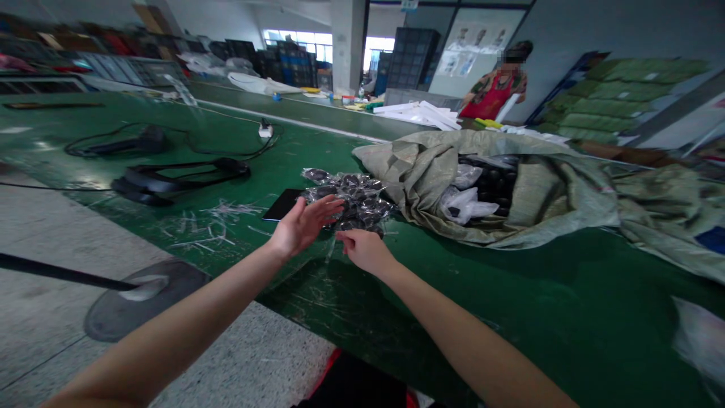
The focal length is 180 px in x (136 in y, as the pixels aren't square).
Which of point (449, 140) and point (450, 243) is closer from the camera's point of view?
point (450, 243)

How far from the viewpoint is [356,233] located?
31.5 centimetres

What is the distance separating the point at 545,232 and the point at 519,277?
0.467ft

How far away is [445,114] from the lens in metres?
1.275

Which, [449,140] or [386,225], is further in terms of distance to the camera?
[449,140]

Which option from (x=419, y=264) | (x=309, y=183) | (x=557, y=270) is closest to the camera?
(x=419, y=264)

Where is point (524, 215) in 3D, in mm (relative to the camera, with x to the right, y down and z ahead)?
(393, 31, 440)

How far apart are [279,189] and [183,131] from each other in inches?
29.30

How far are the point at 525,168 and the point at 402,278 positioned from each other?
640mm

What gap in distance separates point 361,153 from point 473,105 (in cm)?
203.5

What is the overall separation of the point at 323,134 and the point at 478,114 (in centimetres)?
184.9

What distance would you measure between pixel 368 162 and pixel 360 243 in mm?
470

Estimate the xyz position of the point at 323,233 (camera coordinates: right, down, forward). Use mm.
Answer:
(-107, 86, 424)

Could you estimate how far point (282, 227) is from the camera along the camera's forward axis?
0.258 meters

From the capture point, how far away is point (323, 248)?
39.5 centimetres

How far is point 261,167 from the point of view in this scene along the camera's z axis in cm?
65.2

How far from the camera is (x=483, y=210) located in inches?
18.17

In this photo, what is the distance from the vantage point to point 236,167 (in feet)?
1.800

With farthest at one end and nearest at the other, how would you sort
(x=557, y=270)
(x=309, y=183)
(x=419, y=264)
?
(x=309, y=183)
(x=557, y=270)
(x=419, y=264)

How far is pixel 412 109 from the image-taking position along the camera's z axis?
136.0cm

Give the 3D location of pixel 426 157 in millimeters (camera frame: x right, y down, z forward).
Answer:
(178, -194, 532)

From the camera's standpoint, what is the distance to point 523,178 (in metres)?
0.518
